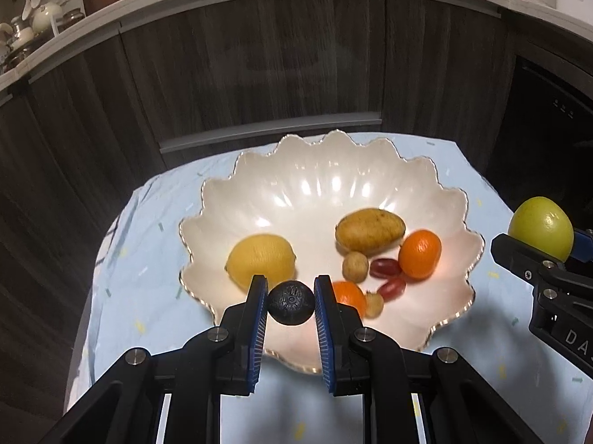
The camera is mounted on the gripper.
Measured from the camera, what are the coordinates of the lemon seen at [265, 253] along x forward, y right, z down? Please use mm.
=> 230, -21, 33
